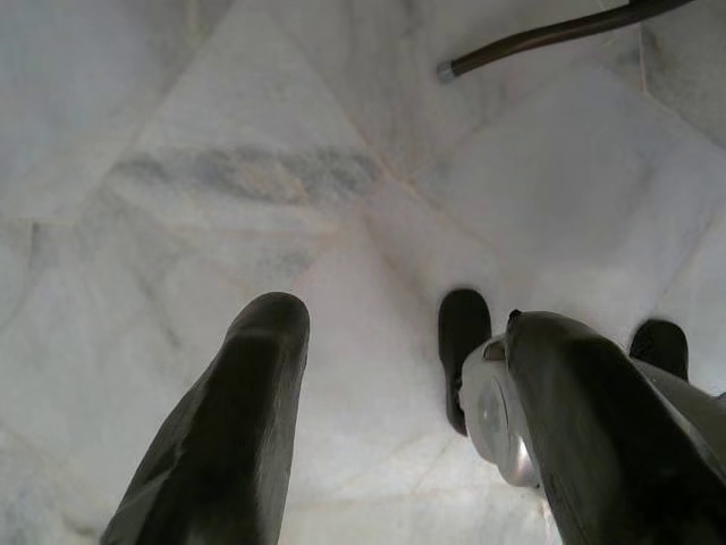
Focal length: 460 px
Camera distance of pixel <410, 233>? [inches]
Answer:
25.4 inches
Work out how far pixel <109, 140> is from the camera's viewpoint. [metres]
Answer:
0.677 metres
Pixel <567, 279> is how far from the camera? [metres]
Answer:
0.632 metres
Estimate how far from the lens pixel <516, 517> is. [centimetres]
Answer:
63.9 centimetres
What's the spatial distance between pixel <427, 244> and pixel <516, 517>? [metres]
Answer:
0.399 metres
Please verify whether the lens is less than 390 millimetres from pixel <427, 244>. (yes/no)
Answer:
no
